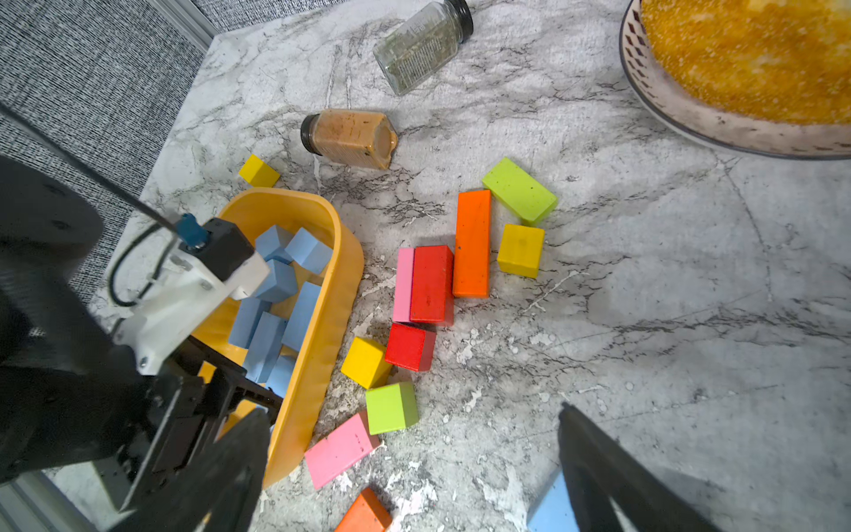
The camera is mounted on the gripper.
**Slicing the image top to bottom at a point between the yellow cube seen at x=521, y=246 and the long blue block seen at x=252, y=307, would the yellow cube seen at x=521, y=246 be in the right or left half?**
right

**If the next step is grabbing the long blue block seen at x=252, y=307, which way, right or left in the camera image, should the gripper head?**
left

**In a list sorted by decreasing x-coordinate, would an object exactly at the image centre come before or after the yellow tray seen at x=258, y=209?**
before

